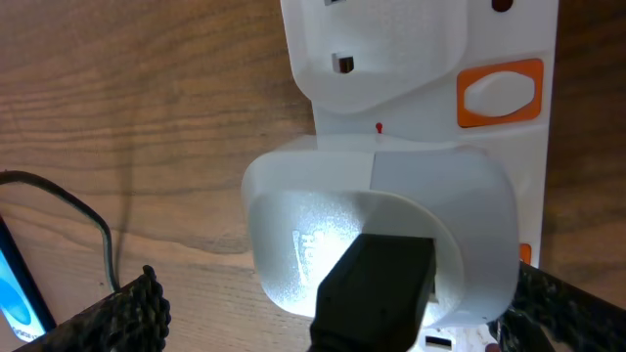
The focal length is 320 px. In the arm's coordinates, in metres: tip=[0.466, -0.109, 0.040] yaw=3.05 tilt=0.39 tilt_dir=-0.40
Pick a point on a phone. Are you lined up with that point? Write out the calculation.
Phone: pixel (22, 304)
Where the gripper would land: (309, 291)
Gap right in the image ≈ -0.305 m
Gap up in the image ≈ -0.145 m
Image right, in the arm's axes = (cos(yaw), sin(yaw)) = (cos(3.05), sin(3.05)) = (-0.996, 0.091)
Image up, in the arm's axes = (-sin(yaw), cos(yaw)) = (-0.091, -0.996)
Move = gap right * image right + gap up * image up = -0.305 * (-0.996, 0.091) + (-0.145) * (-0.091, -0.996) = (0.317, 0.117) m
New position = tip + move = (0.466, -0.109) + (0.317, 0.117) = (0.783, 0.008) m
Length of the move = sqrt(0.317^2 + 0.117^2) = 0.338 m
Lined up (within 0.02 m)? 0.338 >= 0.02, so no
